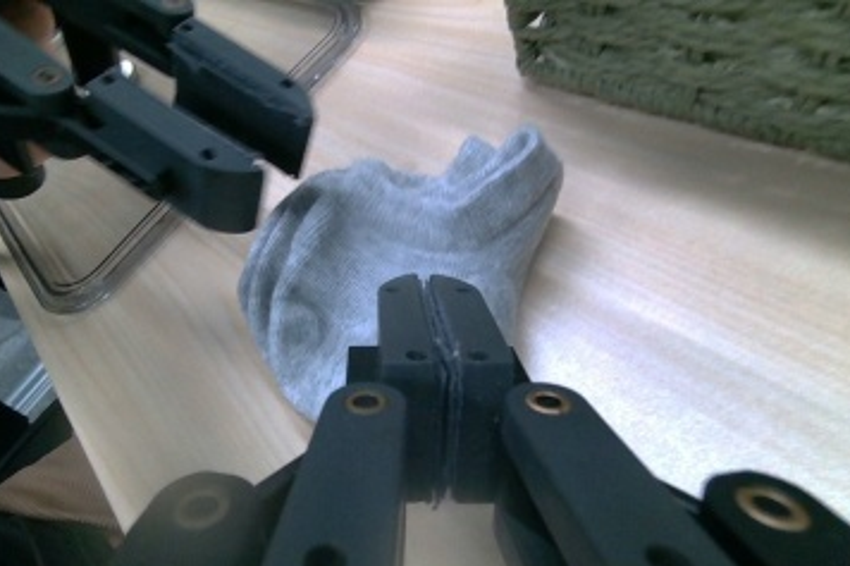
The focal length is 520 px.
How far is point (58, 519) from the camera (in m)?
0.274
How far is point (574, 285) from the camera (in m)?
0.140
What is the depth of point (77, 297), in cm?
22.0
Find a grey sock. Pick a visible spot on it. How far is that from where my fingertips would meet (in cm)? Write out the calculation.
Where the fingertips would meet: pixel (419, 325), depth ≈ 11.2 cm
Grey sock: pixel (399, 256), depth ≈ 13.1 cm
Forward = object depth - fingertip depth = 13.1 - 11.2 = 1.9 cm
Right of the fingertips ≈ -0.3 cm
Down from the fingertips ≈ -1.6 cm
Total distance = √(forward² + right² + down²) = √(1.9² + (-0.3)² + (-1.6)²) = 2.5 cm
